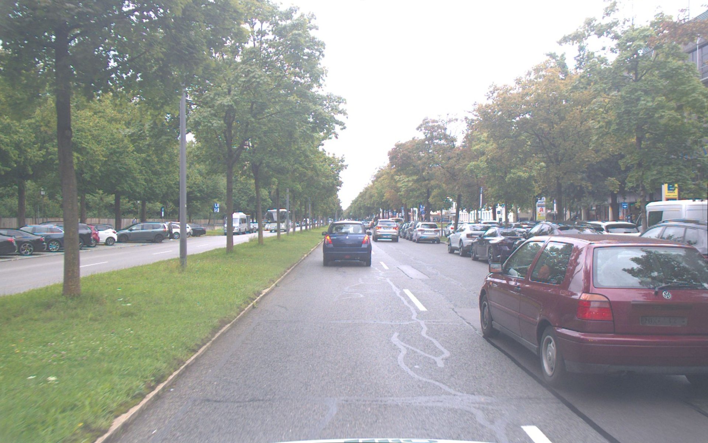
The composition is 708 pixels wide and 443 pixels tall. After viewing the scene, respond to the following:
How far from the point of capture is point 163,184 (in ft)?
184

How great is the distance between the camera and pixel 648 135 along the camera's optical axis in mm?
17649

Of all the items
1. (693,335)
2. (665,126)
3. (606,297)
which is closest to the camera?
(693,335)

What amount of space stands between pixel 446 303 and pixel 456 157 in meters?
27.0

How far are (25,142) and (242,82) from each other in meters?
21.2

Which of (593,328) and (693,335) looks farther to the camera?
(593,328)

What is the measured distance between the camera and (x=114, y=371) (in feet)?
17.0

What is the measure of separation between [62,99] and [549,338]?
7.14 m

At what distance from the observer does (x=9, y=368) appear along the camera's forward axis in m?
5.28

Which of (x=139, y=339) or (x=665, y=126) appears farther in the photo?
(x=665, y=126)

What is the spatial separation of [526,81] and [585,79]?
6660 mm

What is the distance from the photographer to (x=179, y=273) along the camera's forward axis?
1403 cm

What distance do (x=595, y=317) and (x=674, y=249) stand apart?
31.9 inches

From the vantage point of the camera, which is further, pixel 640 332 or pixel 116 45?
pixel 116 45

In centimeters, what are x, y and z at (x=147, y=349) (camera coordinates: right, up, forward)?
(-214, -126, 601)

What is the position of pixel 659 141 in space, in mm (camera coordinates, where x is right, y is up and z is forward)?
(8601, 2076, 17089)

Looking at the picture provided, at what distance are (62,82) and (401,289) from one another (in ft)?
25.4

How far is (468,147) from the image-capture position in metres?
37.6

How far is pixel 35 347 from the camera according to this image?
6154mm

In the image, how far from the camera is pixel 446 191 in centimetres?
4999

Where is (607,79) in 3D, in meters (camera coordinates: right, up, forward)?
(6.64, 3.51, 15.95)

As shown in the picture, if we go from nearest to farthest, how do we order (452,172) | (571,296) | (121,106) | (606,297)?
1. (606,297)
2. (571,296)
3. (121,106)
4. (452,172)

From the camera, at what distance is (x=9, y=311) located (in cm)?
795
